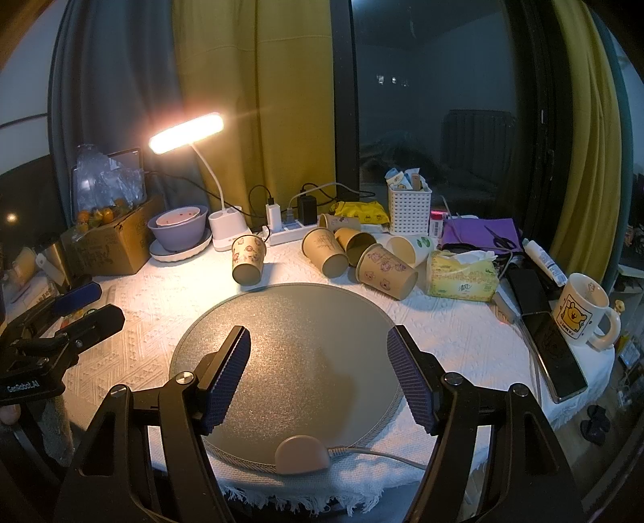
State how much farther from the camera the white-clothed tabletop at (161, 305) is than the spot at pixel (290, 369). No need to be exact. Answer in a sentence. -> From the camera, the white-clothed tabletop at (161, 305) is more distant than the spot at pixel (290, 369) by 11 centimeters.
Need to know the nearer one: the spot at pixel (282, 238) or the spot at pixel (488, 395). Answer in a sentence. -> Looking at the spot at pixel (282, 238) and the spot at pixel (488, 395), what sits nearer the lens is the spot at pixel (488, 395).
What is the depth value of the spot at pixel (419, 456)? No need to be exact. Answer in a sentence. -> In camera coordinates, the spot at pixel (419, 456) has a depth of 17 centimeters.
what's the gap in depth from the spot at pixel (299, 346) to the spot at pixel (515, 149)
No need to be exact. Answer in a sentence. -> The distance from the camera to the spot at pixel (515, 149) minus the distance to the spot at pixel (299, 346) comes out to 42 centimeters.
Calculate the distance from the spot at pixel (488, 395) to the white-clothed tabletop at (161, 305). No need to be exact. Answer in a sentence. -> The 3D distance between the spot at pixel (488, 395) and the white-clothed tabletop at (161, 305) comes to 48 centimeters.
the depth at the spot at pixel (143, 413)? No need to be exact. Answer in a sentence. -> In this image, the depth of the spot at pixel (143, 413) is roughly 6 centimeters.
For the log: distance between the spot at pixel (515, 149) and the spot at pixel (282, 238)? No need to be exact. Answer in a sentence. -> From the spot at pixel (515, 149) to the spot at pixel (282, 238) it is 104 centimeters.
